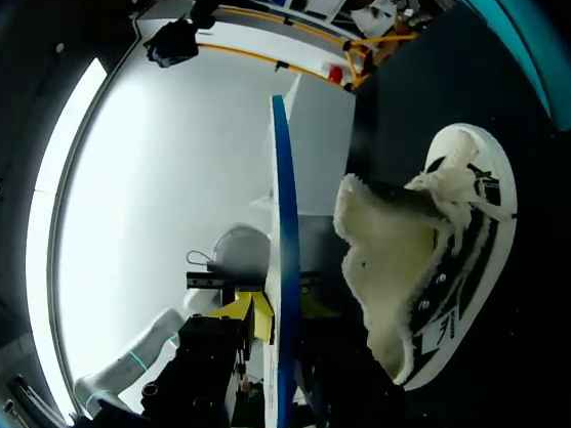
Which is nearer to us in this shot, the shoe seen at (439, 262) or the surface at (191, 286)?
the shoe seen at (439, 262)
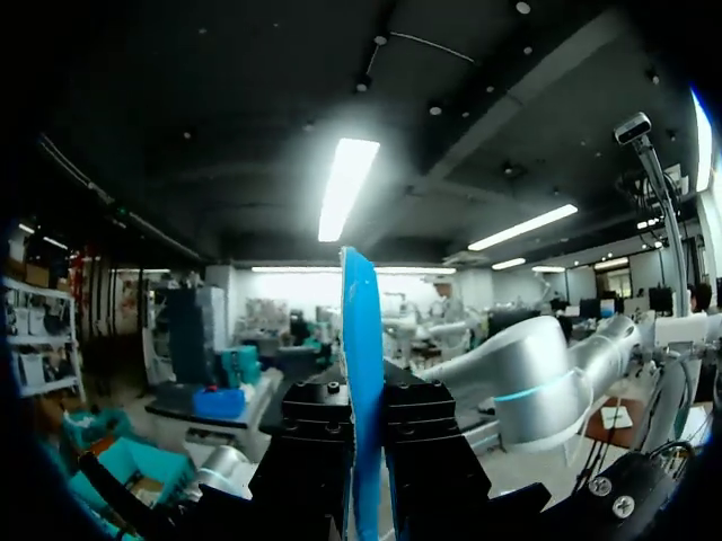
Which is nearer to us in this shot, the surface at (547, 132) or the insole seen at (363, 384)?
the insole seen at (363, 384)
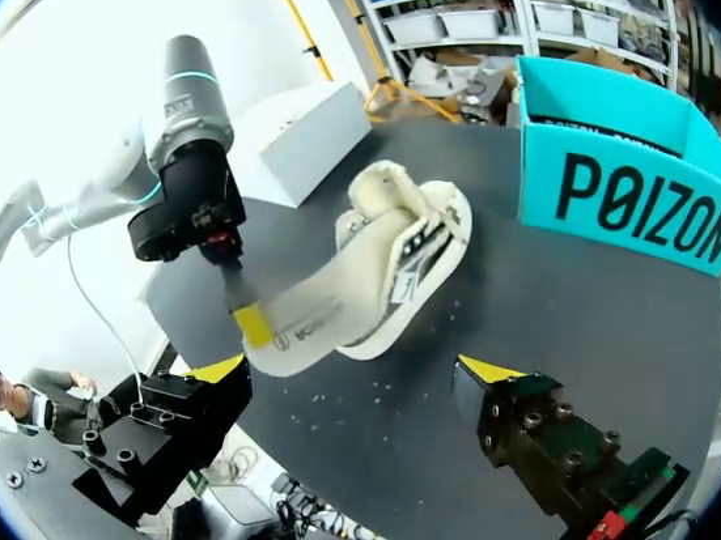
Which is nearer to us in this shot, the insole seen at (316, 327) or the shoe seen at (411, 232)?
the insole
